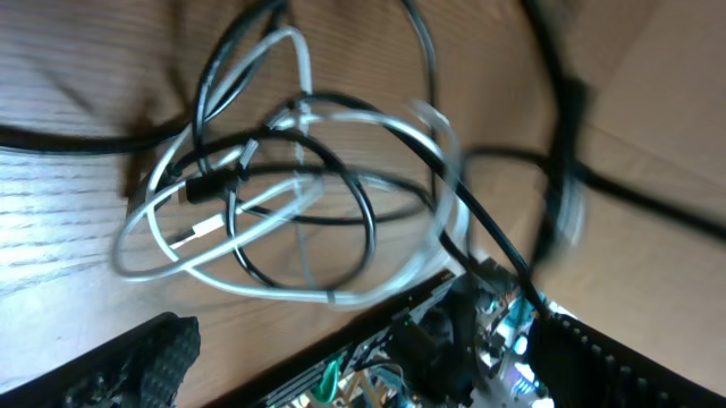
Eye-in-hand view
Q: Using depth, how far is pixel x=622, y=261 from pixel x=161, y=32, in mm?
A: 951 mm.
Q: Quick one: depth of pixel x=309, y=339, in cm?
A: 41.3 cm.
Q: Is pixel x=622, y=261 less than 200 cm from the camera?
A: Yes.
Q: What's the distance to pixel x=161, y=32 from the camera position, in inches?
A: 5.5 in.
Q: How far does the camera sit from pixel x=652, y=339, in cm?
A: 78.4 cm.
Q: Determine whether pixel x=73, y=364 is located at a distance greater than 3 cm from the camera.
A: Yes.
